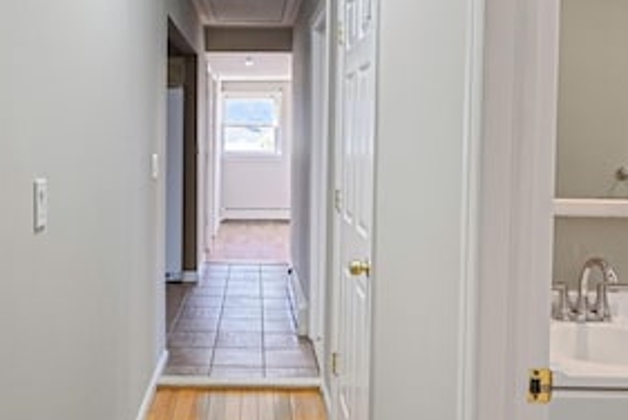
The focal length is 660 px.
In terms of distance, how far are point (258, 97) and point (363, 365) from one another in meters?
8.39

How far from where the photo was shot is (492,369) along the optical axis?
3.73 feet

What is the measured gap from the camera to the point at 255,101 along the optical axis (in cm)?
1036

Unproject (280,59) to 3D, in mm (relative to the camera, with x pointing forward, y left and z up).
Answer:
(8107, 437, 1890)

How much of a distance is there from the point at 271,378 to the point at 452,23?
8.89 feet

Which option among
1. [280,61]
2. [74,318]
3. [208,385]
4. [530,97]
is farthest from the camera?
[280,61]

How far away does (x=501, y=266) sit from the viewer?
3.66 ft

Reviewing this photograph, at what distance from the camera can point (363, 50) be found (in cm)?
235

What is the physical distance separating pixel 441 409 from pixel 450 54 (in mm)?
690

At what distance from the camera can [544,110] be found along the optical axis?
110 cm

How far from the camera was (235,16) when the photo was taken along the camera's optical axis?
5567mm

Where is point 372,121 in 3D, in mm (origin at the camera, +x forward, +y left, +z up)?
(2148, -180, 290)

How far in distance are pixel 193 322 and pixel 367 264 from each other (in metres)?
2.56

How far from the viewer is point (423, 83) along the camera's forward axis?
1481 mm

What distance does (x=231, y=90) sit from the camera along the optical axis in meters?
10.2

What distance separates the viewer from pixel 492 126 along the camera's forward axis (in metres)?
1.09

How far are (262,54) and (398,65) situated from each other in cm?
545

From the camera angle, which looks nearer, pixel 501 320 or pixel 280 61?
pixel 501 320

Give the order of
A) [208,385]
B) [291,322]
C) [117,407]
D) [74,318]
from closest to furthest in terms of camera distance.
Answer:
[74,318]
[117,407]
[208,385]
[291,322]

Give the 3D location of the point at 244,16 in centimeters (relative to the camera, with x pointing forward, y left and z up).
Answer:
(556, 61, 167)

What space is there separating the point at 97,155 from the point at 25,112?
2.28 feet

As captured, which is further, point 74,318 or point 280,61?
point 280,61

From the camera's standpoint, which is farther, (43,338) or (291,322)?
(291,322)
